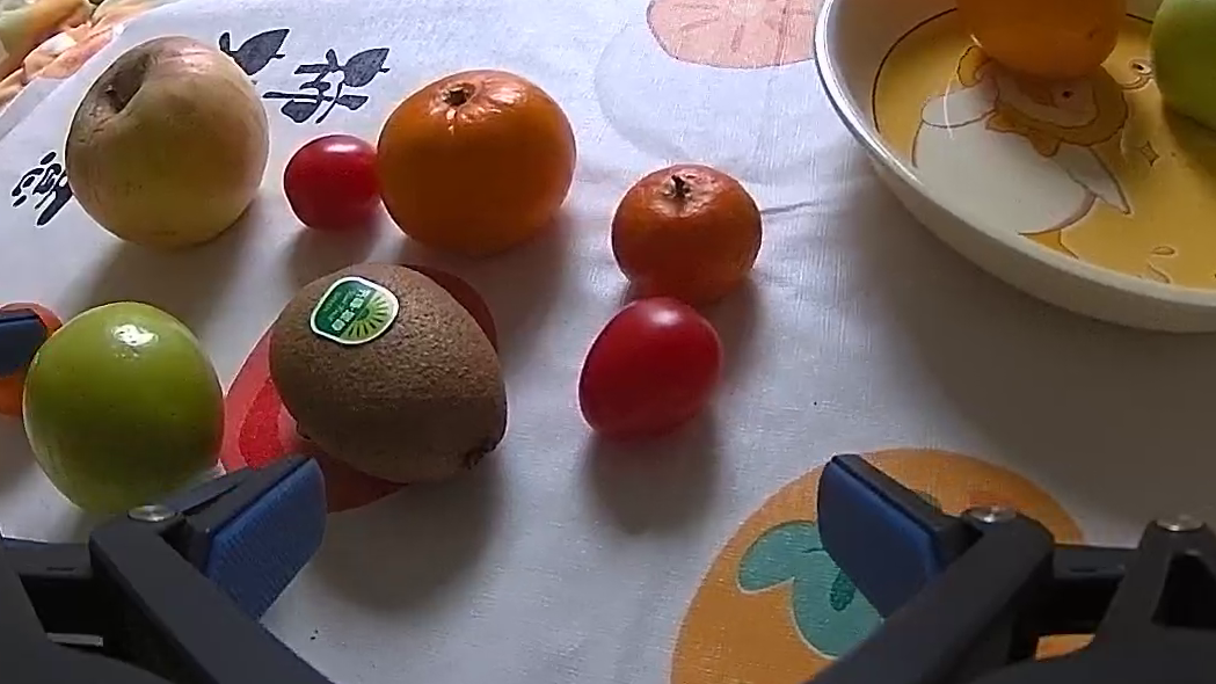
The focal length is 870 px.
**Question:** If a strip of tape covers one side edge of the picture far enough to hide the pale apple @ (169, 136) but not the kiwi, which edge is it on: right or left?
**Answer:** Left

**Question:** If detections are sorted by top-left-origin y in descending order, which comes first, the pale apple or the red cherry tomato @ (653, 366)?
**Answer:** The red cherry tomato

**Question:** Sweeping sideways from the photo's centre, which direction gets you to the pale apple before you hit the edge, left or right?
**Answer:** Left

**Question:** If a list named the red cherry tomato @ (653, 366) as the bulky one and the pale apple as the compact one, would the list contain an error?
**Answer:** Yes

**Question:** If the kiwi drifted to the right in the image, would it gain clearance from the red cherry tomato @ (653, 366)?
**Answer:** No

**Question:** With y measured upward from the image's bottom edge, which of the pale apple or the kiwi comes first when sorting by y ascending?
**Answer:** The kiwi

